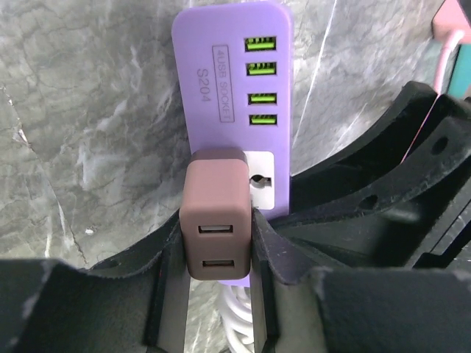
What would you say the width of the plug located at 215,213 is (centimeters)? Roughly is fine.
3

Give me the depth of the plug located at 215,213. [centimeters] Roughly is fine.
11

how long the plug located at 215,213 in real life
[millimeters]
52

